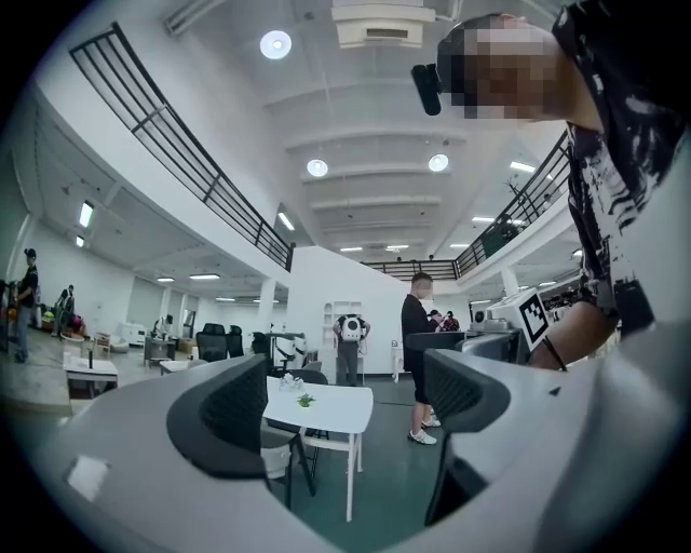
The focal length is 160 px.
| distance from camera to the surface at 490,317 | 0.2m. |
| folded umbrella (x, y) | No folded umbrella visible. |
| the surface at 225,216 depth | 2.6m. |
| pixel of the table | 339,408 |
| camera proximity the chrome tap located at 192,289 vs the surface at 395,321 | Not in view. |
